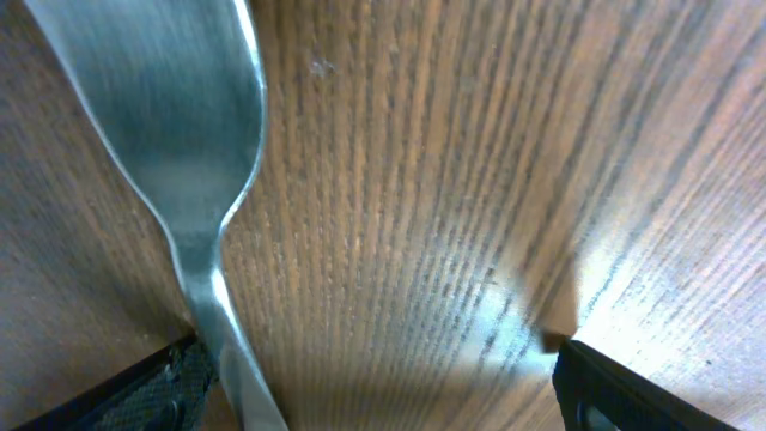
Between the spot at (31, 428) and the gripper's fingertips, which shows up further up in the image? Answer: The gripper's fingertips.
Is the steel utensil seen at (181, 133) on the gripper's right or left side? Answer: Left.
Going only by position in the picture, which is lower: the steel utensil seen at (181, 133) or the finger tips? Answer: The finger tips.
